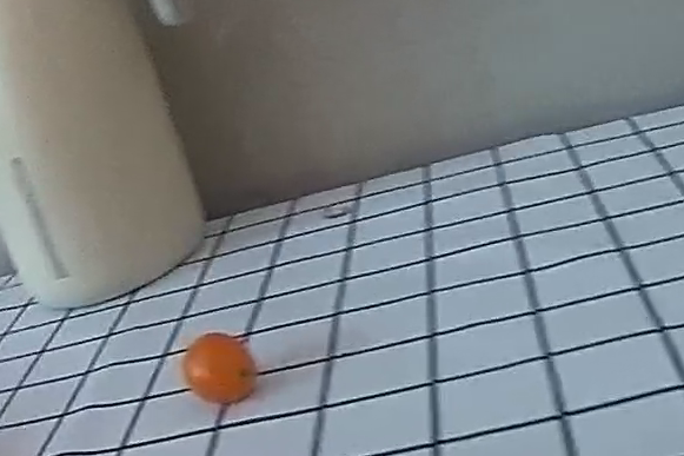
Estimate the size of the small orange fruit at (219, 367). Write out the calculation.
Actual span ≈ 3.1 cm
Edge pixels: (219, 332), (219, 404)
Span in the image = 404 - 332 = 72 px
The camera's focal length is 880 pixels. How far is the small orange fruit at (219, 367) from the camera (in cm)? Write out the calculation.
Depth = focal length · actual span / span in the image = 880 · 3.1 / 72 = 37.9 cm
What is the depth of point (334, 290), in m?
0.46
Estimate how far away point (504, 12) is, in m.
0.57
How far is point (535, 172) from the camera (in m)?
0.54
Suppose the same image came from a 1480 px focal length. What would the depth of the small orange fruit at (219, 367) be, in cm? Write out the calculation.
Depth = focal length · actual span / span in the image = 1480 · 3.1 / 72 = 63.7 cm
